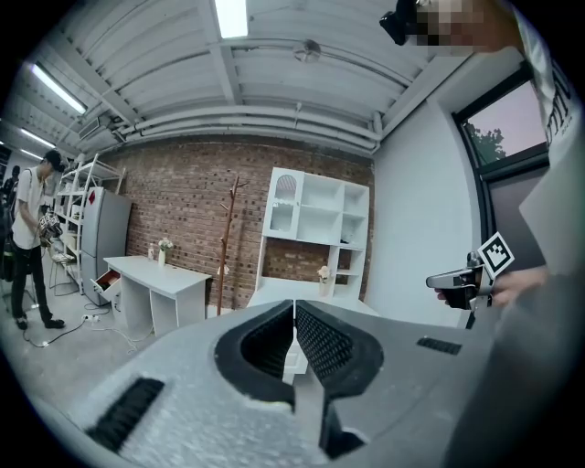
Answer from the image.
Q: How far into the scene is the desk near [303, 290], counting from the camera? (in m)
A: The desk near [303, 290] is at a depth of 1.330 meters.
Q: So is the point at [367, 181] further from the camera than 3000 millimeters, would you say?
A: no
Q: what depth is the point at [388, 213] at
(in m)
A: The point at [388, 213] lies at roughly 1.364 meters from the camera.
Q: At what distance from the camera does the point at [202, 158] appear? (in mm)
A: The point at [202, 158] is at a depth of 1442 millimeters.
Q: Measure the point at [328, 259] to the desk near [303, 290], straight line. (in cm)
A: The desk near [303, 290] lies at a distance from the point at [328, 259] of about 41.8 centimeters.
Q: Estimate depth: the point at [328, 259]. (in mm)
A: Relative to the camera, the point at [328, 259] sits at a depth of 1422 millimeters.
